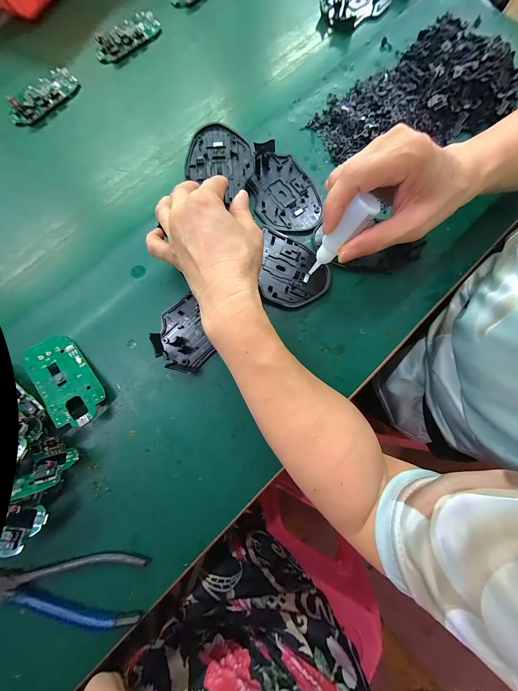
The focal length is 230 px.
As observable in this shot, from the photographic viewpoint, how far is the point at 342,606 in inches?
17.27

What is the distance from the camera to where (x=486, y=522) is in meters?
0.123

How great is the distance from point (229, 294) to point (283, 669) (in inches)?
16.13

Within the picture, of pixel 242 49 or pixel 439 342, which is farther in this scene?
pixel 242 49

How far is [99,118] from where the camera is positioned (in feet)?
1.119

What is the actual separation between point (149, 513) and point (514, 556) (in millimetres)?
252

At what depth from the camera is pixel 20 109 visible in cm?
29.2

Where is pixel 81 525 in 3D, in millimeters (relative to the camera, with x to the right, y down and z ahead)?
(-163, 165, 215)

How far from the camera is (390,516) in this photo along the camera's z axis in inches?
6.08

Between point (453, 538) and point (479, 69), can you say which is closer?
point (453, 538)

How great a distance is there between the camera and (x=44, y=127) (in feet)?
1.013

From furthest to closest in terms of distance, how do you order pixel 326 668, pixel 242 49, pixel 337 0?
pixel 242 49, pixel 337 0, pixel 326 668

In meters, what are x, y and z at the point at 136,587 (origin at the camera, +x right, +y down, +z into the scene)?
(-0.107, 0.212, 0.206)

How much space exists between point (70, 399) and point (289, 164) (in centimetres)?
34.6

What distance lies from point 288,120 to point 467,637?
474 mm

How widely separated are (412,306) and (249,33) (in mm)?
526

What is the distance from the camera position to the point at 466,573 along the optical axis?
0.118 metres

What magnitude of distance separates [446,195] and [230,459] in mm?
284

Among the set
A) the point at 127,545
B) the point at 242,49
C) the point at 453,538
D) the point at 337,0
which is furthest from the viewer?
the point at 242,49

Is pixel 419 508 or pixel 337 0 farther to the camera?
pixel 337 0

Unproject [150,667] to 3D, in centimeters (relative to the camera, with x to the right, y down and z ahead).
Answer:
(-14.0, 41.5, 30.2)

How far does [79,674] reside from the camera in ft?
0.667

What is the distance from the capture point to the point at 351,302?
0.258 meters
